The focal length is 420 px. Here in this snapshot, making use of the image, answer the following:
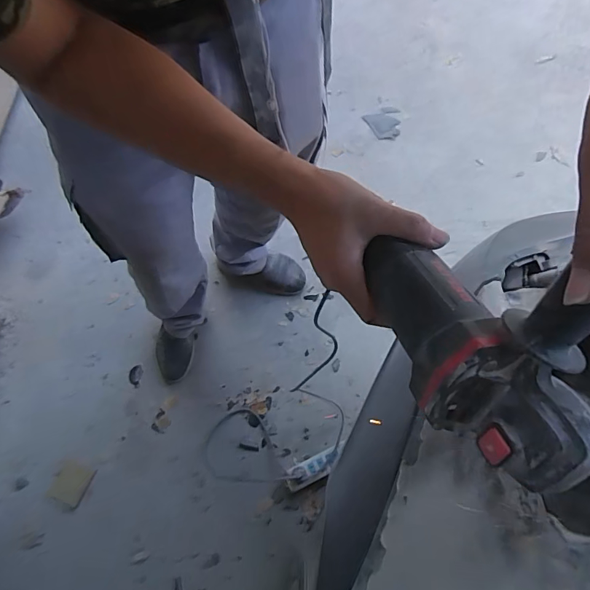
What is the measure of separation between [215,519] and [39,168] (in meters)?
1.123

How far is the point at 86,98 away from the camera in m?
0.329

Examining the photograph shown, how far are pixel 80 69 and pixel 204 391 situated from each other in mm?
918

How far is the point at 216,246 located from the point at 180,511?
26.54 inches

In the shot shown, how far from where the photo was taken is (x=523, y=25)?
1.477 meters

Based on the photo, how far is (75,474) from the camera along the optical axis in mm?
1085

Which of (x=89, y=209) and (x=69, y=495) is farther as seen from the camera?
(x=69, y=495)

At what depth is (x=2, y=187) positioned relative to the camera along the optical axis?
1244 millimetres

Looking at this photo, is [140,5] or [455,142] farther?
[455,142]

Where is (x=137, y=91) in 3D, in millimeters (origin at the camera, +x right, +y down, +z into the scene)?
(-127, -164, 342)

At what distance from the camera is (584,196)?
0.604 feet

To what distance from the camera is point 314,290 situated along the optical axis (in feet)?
3.920

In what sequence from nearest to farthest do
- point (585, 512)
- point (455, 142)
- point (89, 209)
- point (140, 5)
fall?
point (585, 512) < point (140, 5) < point (89, 209) < point (455, 142)

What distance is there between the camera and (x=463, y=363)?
0.230 m

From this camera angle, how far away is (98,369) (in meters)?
1.144

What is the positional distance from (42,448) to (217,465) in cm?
45.8

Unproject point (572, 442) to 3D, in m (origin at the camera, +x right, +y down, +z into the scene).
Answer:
(0.137, 0.073, 0.209)

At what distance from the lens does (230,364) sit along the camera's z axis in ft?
3.753

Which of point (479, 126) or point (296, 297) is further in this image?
point (479, 126)

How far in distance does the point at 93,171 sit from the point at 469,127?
3.873 feet

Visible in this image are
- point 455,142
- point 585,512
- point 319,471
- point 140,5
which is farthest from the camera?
point 455,142

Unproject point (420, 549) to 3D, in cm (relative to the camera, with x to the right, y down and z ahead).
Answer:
(11.4, 23.2, 38.6)

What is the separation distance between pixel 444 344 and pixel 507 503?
0.151 m
